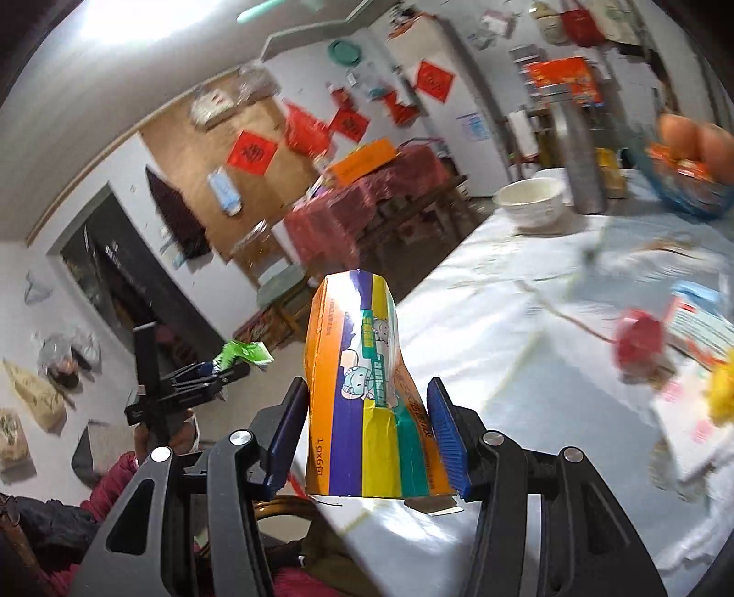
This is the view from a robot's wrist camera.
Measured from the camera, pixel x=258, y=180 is 1.9 m away.
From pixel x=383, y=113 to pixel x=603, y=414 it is 3.0 m.
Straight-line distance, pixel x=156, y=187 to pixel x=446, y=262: 2.1 m.
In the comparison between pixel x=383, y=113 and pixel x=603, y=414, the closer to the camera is pixel x=603, y=414.
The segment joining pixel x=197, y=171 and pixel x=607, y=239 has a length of 2.4 m.
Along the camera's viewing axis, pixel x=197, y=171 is 1.7 m out.
